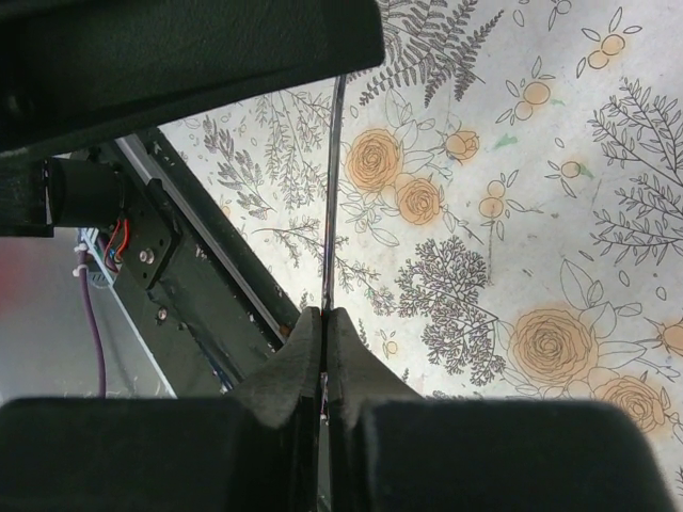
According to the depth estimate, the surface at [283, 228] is 333 mm from the camera.
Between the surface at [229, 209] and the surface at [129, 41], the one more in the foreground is the surface at [129, 41].
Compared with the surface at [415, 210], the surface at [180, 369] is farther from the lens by 122 mm.
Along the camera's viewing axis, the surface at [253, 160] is 349 mm out.
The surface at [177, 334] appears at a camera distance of 398 mm.
